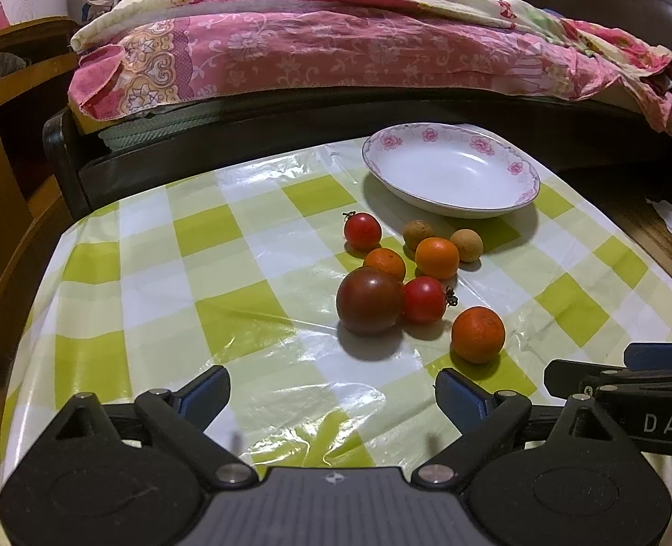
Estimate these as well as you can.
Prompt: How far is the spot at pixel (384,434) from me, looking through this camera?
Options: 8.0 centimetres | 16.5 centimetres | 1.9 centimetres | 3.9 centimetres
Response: 16.5 centimetres

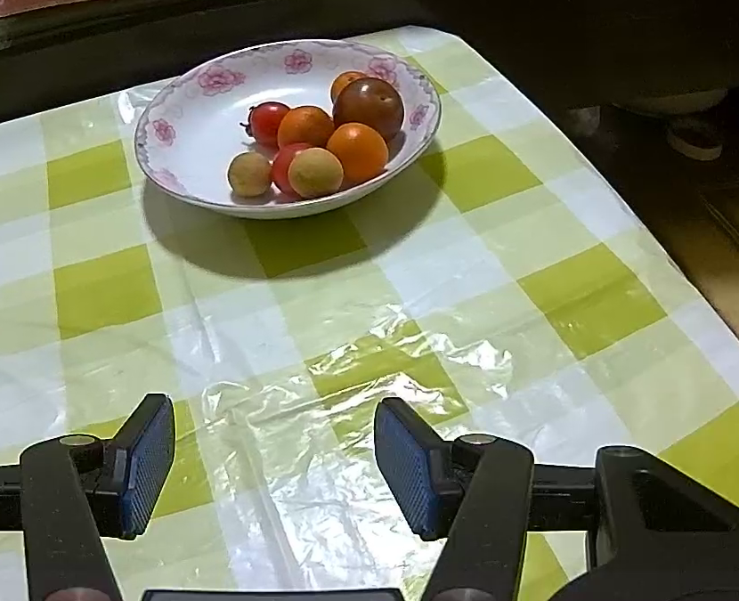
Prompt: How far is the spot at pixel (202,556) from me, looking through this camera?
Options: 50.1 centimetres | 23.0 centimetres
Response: 23.0 centimetres

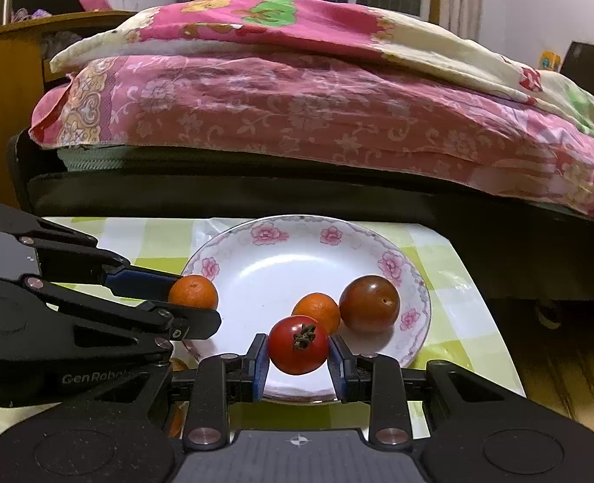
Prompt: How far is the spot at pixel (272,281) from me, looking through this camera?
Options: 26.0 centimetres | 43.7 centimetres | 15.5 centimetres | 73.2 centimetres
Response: 26.0 centimetres

